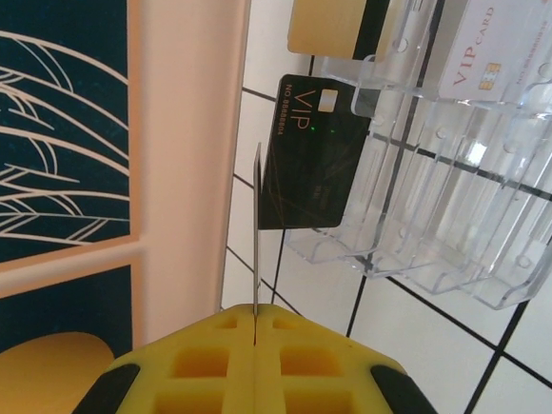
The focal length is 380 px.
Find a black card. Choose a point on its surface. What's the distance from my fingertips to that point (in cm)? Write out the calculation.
Where the fingertips would meet: pixel (256, 324), depth ≈ 9.4 cm
Black card: pixel (319, 137), depth ≈ 19.2 cm
Ahead = object depth − fingertip depth = 19.2 − 9.4 = 9.8 cm
Right of the fingertips ≈ 3.4 cm
Down from the fingertips ≈ -6.0 cm
Straight-line distance = √(ahead² + right² + down²) = √(9.8² + 3.4² + (-6.0)²) = 12.0 cm
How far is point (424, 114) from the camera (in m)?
0.241
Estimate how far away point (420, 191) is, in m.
0.253
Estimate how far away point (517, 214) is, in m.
0.207
